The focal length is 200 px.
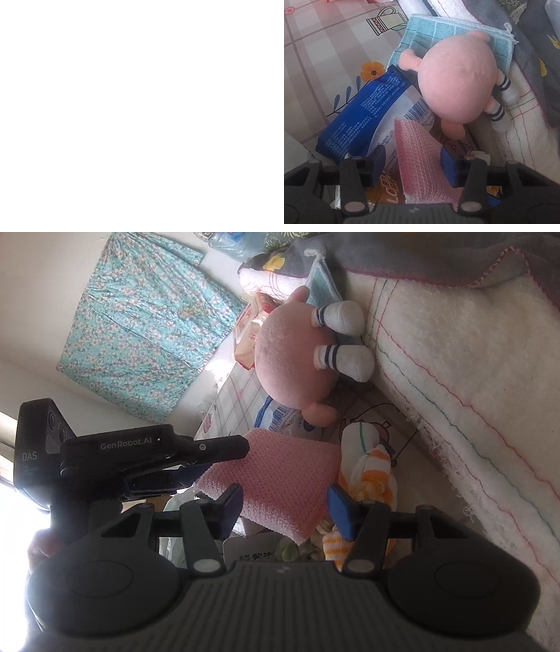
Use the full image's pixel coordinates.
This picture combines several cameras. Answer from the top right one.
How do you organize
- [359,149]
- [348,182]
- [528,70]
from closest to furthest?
[348,182]
[359,149]
[528,70]

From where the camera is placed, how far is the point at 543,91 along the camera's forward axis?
24.6 cm

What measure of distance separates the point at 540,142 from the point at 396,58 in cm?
22.9

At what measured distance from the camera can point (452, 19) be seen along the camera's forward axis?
0.832 ft

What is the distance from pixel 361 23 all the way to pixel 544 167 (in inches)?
13.59

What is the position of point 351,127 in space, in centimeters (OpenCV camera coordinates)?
(-6.8, 1.5, 18.2)

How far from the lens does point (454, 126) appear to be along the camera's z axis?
0.217 metres

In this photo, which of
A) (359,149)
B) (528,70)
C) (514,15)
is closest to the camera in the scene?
(359,149)

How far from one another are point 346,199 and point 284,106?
0.203 metres

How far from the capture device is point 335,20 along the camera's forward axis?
0.853ft

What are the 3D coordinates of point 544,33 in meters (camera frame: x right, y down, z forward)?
(0.296, -0.184, 0.381)

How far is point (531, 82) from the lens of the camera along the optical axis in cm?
23.7

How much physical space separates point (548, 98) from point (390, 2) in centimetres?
31.7

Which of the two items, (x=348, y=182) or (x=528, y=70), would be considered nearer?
(x=348, y=182)

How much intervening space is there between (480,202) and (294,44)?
0.963 ft

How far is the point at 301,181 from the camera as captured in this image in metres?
0.077

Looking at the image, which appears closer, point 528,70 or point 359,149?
point 359,149

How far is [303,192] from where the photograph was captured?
0.201 feet

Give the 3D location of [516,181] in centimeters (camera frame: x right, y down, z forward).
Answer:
(4.2, 3.1, 7.7)

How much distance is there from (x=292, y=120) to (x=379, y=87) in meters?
0.118

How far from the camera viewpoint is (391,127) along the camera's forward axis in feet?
0.630

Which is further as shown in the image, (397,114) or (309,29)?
(309,29)

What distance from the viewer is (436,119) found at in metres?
0.226
